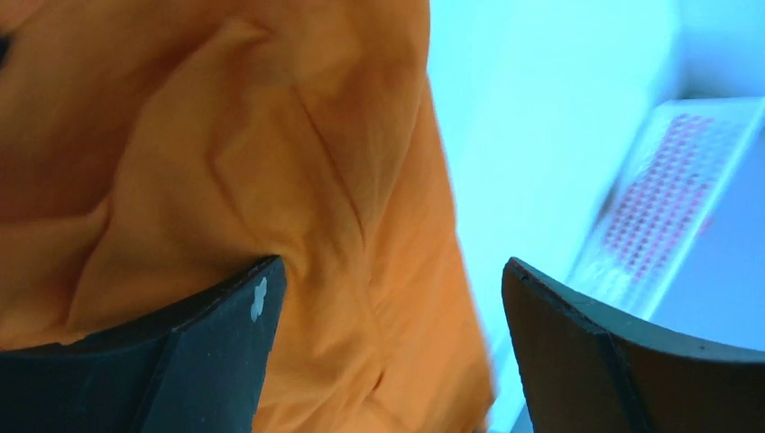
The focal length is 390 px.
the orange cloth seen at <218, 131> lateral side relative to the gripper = left
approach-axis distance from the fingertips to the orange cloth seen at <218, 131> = 1.6 cm
